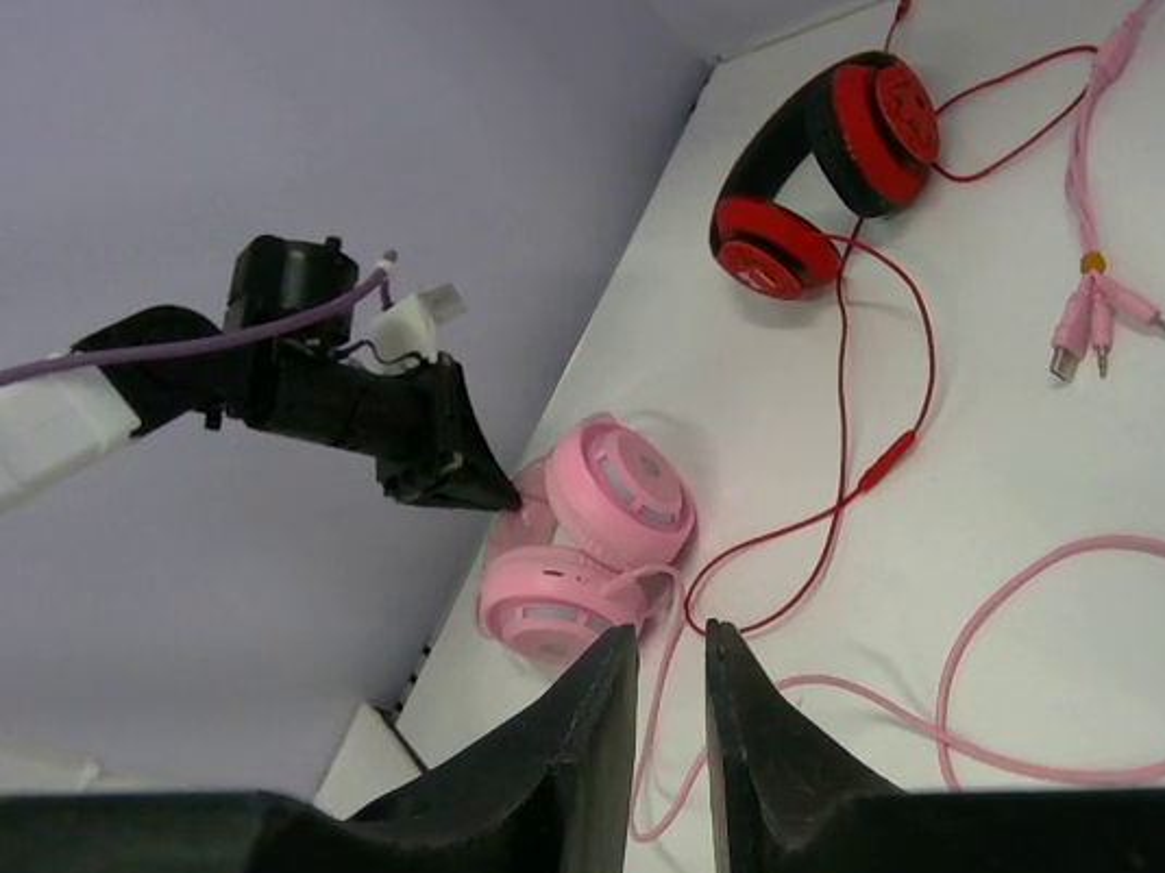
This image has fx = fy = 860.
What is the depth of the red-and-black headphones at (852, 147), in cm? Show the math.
True size ~ 15.6 cm
Opposite edges: (729, 271), (920, 80)
Apparent size = sqrt((920 - 729)**2 + (271 - 80)**2) = 270 px
Distance from the camera = focal length * true size / apparent size = 860 * 15.6 / 270 = 49.7 cm
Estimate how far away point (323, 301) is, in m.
0.517
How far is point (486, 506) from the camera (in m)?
0.623
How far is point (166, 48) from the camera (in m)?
0.636
